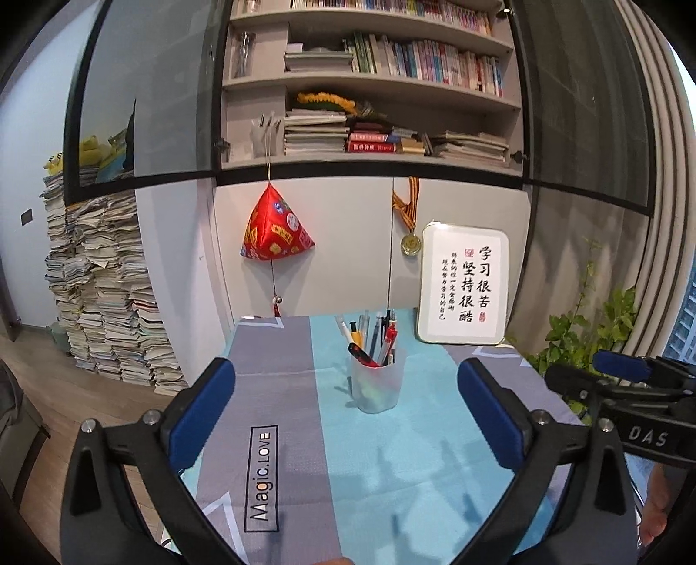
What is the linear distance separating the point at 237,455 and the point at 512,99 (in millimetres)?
1254

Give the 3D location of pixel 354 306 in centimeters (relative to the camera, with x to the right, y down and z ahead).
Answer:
(1.6, 7.2, 85.8)

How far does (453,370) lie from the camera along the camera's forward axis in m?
0.431

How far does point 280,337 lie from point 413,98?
2.937ft

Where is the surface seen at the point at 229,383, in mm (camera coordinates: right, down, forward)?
(-51, 42, 99)

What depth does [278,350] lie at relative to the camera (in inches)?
19.35

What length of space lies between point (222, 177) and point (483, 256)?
0.716m

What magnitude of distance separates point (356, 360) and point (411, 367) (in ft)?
0.522

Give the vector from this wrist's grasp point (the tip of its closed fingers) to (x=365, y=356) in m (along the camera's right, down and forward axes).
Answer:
(0.020, 0.055, 0.193)

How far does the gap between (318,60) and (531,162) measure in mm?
787

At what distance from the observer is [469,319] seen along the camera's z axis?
1.631 ft

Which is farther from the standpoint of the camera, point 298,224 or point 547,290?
point 547,290

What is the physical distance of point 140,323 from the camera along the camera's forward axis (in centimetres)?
82.8

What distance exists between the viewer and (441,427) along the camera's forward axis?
32.2cm

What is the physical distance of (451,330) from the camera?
50.2 cm

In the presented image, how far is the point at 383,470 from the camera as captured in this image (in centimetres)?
26.6

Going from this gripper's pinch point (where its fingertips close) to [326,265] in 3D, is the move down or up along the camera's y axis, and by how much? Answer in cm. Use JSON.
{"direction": "up", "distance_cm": 9.0}

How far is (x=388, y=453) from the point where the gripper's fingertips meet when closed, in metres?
0.247

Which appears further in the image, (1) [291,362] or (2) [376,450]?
(1) [291,362]

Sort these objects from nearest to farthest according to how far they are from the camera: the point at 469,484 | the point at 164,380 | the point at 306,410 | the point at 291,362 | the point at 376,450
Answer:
the point at 469,484
the point at 376,450
the point at 306,410
the point at 291,362
the point at 164,380

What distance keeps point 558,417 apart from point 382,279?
635mm

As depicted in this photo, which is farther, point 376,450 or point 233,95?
point 233,95

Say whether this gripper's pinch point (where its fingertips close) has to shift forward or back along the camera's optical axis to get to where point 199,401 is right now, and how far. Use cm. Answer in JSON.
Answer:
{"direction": "back", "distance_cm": 5.5}

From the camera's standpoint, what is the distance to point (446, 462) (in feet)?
0.876

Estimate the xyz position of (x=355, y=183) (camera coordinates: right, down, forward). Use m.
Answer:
(0.015, -0.279, 0.707)

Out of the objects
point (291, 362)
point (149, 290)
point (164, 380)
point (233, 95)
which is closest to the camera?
point (291, 362)

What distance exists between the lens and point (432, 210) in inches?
29.91
